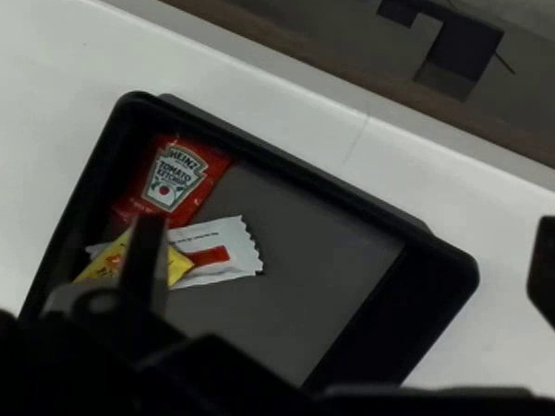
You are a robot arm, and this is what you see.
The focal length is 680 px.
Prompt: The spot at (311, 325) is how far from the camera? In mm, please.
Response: 372mm

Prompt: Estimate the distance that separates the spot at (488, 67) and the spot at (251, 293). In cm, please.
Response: 22.6cm

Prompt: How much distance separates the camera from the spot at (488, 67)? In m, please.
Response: 0.457m

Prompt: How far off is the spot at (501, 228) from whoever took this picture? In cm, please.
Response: 34.3cm

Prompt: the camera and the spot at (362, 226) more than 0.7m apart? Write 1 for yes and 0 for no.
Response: 0

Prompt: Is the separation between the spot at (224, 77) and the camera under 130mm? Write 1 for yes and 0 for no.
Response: 0

